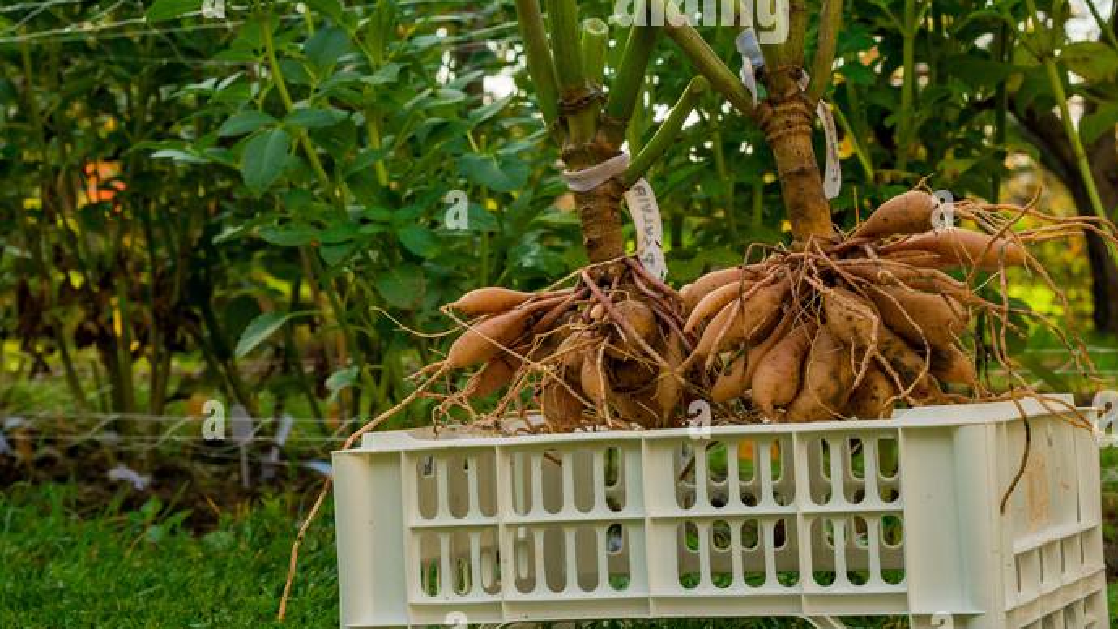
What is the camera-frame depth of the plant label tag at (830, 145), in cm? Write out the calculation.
Opposite edges: (826, 101), (834, 201)
True size across the line of sight ≈ 11.3 cm
Size in pixels = sqrt((834 - 826)^2 + (201 - 101)^2) = 100 px
Focal length ≈ 1910 px
Distance from the camera = focal length * true size / size in pixels = 1910 * 11.3 / 100 = 215.8 cm
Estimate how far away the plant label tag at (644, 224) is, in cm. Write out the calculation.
Opposite edges: (640, 179), (660, 282)
True size across the line of sight ≈ 12.4 cm
Size in pixels = sqrt((660 - 640)^2 + (282 - 179)^2) = 105 px
Distance from the camera = focal length * true size / size in pixels = 1910 * 12.4 / 105 = 225.6 cm
